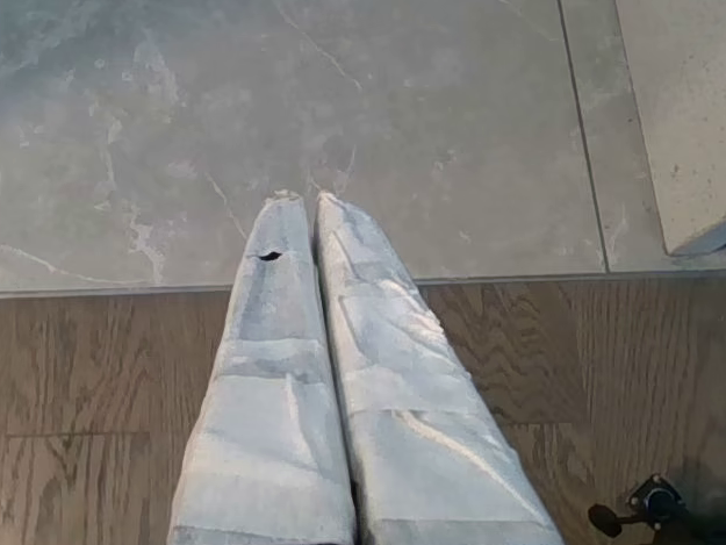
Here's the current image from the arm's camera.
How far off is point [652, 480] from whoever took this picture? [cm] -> 69.1 cm.
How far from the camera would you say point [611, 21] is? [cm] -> 83.8 cm.
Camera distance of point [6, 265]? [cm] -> 67.2 cm.
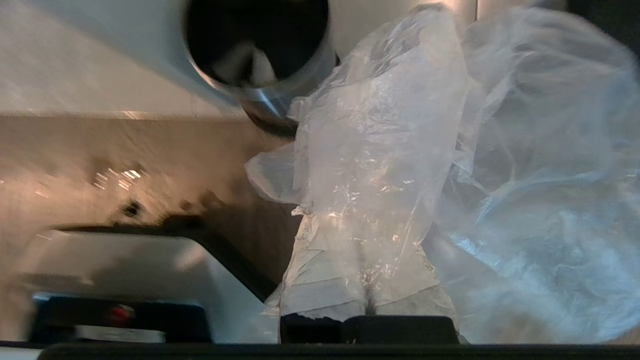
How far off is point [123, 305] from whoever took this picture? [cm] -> 49.5 cm.
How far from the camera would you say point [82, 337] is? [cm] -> 49.8 cm.
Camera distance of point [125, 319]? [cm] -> 49.7 cm.
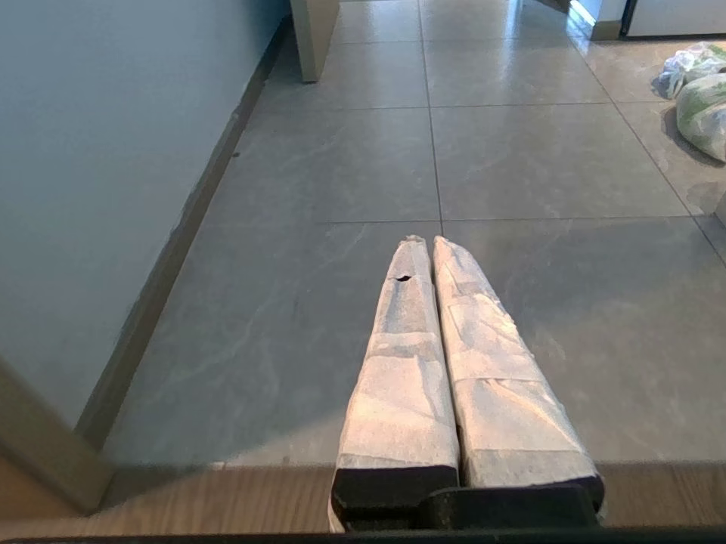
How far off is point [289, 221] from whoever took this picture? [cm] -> 122.9 cm.
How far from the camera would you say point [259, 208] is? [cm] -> 127.3 cm.
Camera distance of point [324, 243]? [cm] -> 115.9 cm.
